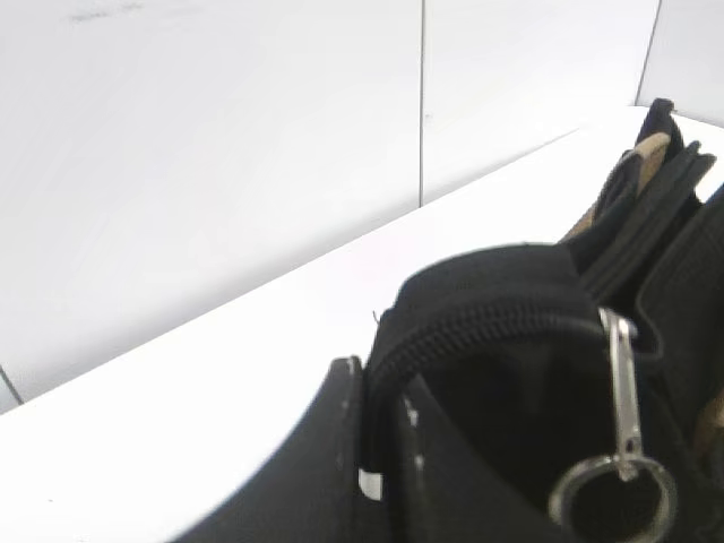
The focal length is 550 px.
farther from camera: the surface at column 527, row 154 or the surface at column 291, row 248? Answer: the surface at column 527, row 154
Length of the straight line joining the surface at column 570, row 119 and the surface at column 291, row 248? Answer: 400 millimetres
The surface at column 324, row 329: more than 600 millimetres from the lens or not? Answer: no
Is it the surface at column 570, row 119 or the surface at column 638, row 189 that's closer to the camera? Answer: the surface at column 638, row 189
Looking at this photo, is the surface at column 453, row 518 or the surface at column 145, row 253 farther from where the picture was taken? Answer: the surface at column 145, row 253
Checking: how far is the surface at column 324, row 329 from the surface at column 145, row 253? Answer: 142 millimetres
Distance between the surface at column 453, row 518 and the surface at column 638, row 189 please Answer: 226 millimetres
